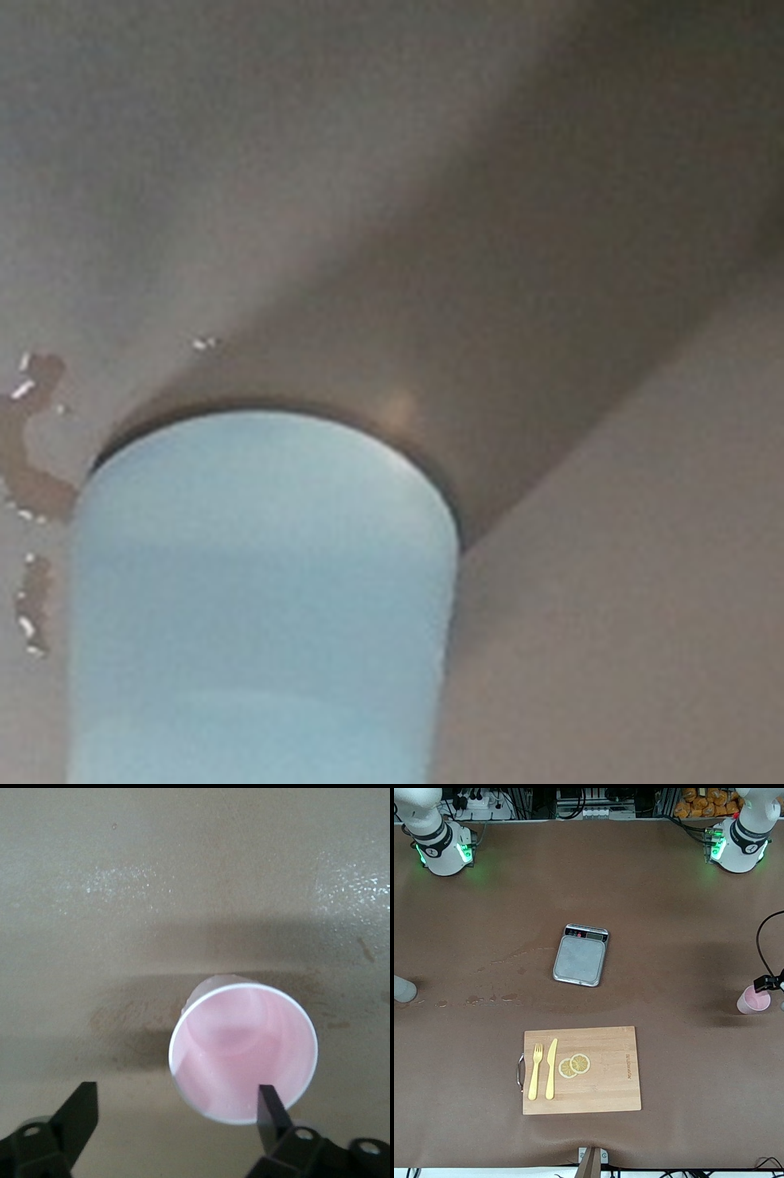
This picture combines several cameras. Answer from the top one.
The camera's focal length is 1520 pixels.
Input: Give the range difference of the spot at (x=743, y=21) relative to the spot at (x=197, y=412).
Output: -2.2 inches.
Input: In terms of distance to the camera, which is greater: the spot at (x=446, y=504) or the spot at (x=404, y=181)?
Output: The spot at (x=446, y=504).
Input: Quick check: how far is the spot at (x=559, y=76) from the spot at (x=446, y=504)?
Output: 3.7 inches.
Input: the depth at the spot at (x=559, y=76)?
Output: 8.3 inches.
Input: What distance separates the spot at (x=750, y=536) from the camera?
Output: 11.2 inches.
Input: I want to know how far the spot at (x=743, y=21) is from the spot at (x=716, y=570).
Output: 4.8 inches.
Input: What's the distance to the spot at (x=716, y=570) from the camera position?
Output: 11.5 inches.
